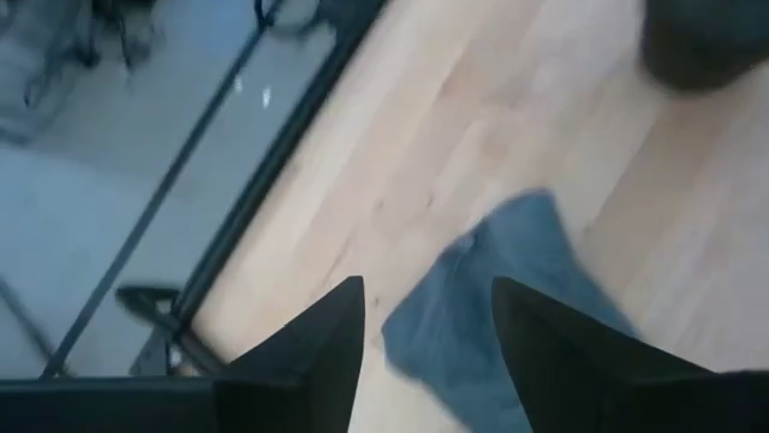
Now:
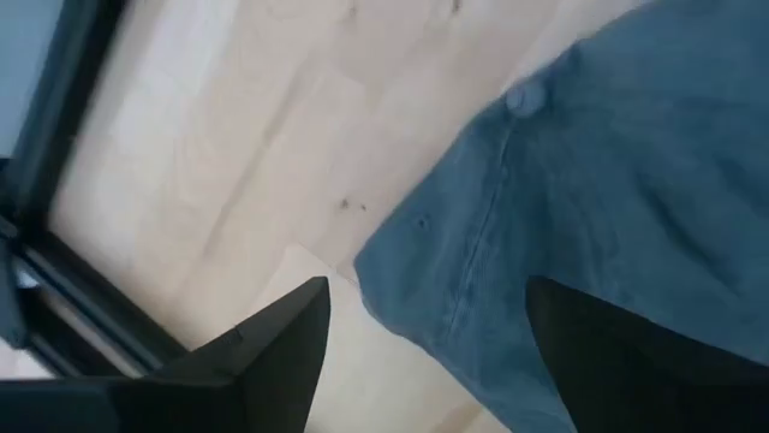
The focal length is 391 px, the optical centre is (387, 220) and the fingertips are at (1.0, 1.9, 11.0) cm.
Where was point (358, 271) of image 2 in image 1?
[383, 337]
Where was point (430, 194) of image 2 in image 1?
[420, 290]
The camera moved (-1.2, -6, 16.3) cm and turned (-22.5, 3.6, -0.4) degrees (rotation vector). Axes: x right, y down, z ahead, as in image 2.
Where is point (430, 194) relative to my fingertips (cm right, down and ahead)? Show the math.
In image 1: (420, 290)
Lens distortion: small
Without the rotation = (420, 290) rotated by (22.5, -3.6, 0.4) degrees = (395, 135)
Parallax in y = 135 - 194 = -59 px
Pixels from centre = 135 - 220 = -85 px
Depth = (focal length * move down - pixels from centre * move ahead) / parallax = (391 * (-6) - (-85) * 16.3) / (-59) = (-2346 - (-1385.5)) / (-59) = -960.5 / (-59) = 16.3 cm
Right of the camera = (x - centre x) * depth / focal length = (430 - 387) * 16.3 / 391 = 1.8 cm
Down from the camera = (y - centre y) * depth / focal length = (194 - 220) * 16.3 / 391 = -1.1 cm
From the fingertips = (right, down, depth) - fingertips = (1.8, -1.1, 16.3) - (1.0, 1.9, 11.0) = (0.8, -3.0, 5.3) cm
Would closing now pinch that exact spot? no
